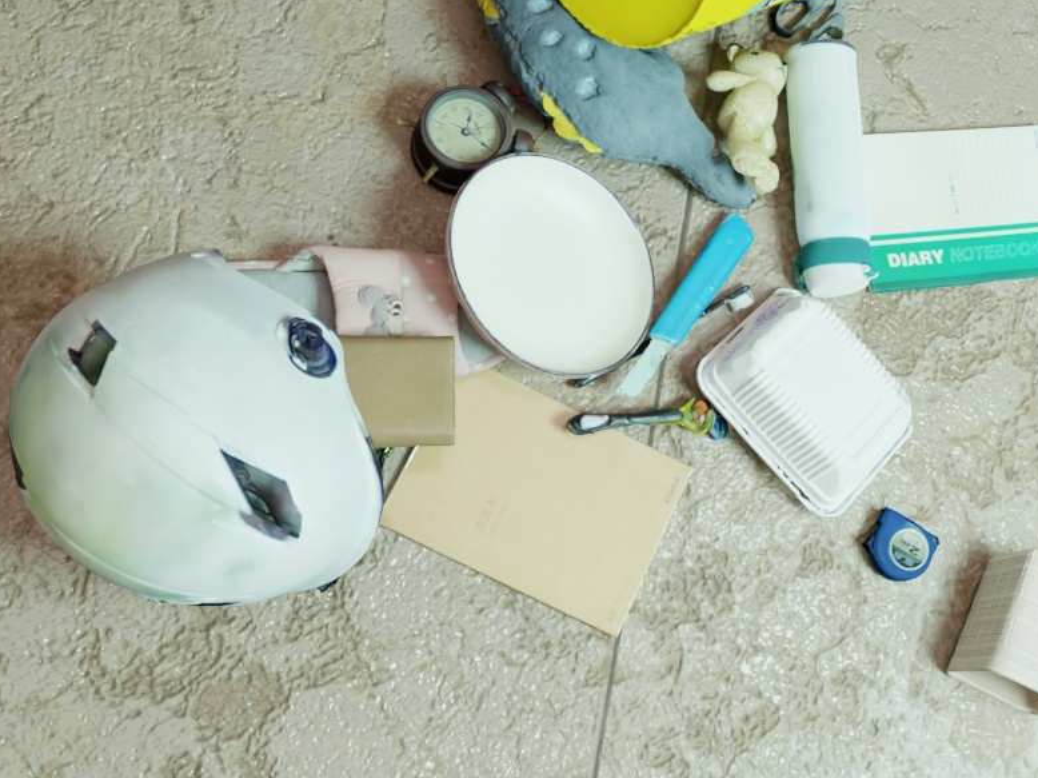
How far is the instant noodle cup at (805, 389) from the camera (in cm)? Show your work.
Edge pixels: (739, 323), (877, 474)
Actual size parallel to the image plane ≈ 17.1 cm
Size in pixels = √((877 − 739)² + (474 − 323)²) = 205 px
Focal length ≈ 1220 px
Distance from the camera = focal length × actual size ÷ size in pixels = 1220 × 17.1 ÷ 205 = 101.8 cm
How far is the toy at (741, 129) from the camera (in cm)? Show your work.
Edge pixels: (766, 50), (755, 194)
Actual size parallel to the image plane ≈ 12.6 cm
Size in pixels = √((766 − 755)² + (194 − 50)²) = 144 px
Distance from the camera = focal length × actual size ÷ size in pixels = 1220 × 12.6 ÷ 144 = 106.8 cm
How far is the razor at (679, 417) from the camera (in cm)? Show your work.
Edge pixels: (568, 420), (728, 426)
Actual size parallel to the image plane ≈ 13.1 cm
Size in pixels = √((728 − 568)² + (426 − 420)²) = 160 px
Distance from the camera = focal length × actual size ÷ size in pixels = 1220 × 13.1 ÷ 160 = 99.9 cm
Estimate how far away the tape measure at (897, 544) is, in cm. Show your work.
Edge pixels: (870, 533), (929, 565)
Actual size parallel to the image plane ≈ 5.7 cm
Size in pixels = √((929 − 870)² + (565 − 533)²) = 67 px
Distance from the camera = focal length × actual size ÷ size in pixels = 1220 × 5.7 ÷ 67 = 103.8 cm
